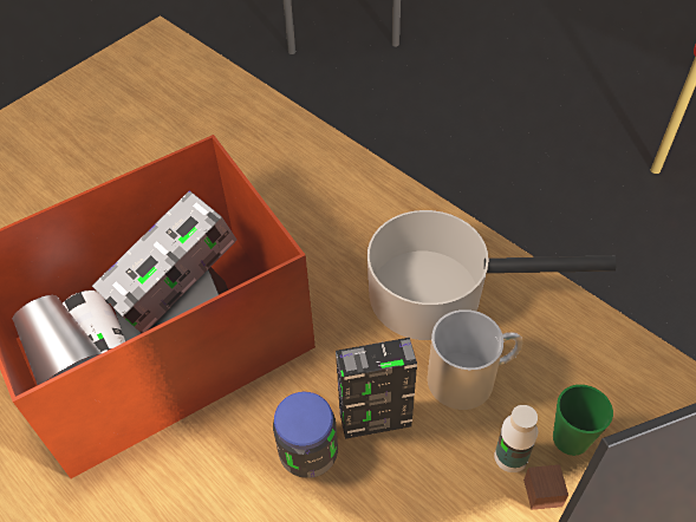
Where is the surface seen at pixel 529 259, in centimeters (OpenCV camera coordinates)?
(25.1, -0.3, 111.9)

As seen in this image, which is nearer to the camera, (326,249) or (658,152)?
(326,249)

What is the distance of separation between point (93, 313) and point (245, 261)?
25.6cm

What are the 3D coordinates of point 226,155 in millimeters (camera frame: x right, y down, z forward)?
(-169, -147, 1097)

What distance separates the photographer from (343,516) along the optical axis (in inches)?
39.76

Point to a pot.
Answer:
(442, 269)

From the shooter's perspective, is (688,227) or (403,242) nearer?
(403,242)

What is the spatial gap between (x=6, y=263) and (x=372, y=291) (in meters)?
0.513

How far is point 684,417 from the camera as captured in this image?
24.05 inches

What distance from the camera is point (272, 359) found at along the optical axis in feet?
3.667

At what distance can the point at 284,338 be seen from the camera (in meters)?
1.096

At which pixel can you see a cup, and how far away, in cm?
(583, 416), 105.9 cm

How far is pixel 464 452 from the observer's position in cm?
106.0

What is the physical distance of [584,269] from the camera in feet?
3.615

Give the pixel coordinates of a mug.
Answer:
[467,348]

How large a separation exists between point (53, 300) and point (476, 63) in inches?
84.22

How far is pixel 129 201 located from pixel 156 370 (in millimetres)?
268

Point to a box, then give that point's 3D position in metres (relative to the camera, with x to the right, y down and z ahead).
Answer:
(376, 386), at (0.034, 0.153, 0.974)

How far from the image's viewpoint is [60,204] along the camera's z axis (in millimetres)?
1049

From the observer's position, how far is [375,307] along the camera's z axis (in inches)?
46.46
